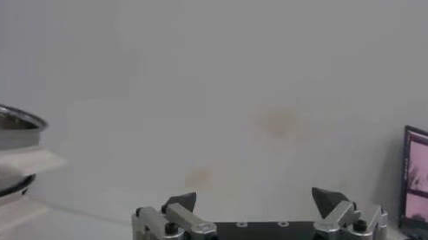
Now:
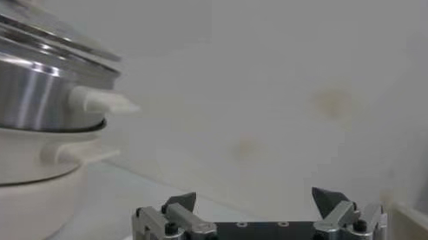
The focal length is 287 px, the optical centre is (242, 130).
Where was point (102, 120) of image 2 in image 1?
[28, 177]
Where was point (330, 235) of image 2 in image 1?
on the gripper
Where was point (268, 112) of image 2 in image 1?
[217, 138]
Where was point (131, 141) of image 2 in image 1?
[79, 182]
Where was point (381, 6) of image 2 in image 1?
[314, 29]
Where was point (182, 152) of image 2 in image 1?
[134, 187]
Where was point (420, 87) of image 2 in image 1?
[359, 100]
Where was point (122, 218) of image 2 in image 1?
out of view
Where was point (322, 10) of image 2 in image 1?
[259, 37]
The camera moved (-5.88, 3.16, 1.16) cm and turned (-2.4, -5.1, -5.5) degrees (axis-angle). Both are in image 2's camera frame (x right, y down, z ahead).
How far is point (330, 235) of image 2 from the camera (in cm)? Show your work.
Match in image 1: it moves with the camera, so can't triangulate
Depth ≈ 15.0 cm
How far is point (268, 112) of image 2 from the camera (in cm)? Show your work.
Match in image 1: (217, 138)
Lens distortion: small
With the camera's turn undone = (217, 138) rotated by (2.4, 5.1, 5.5) degrees = (243, 125)
Parallax in x = 243 − 268 = -25 px
Pixels from centre = 243 − 242 = 1 px
Depth = (focal length × move right − pixels from centre × move ahead) ÷ parallax = (287 × (-5.88) − 1 × 1.16) ÷ (-25) = (-1687.56 − 1.16) ÷ (-25) = -1688.72 ÷ (-25) = 67.5 cm
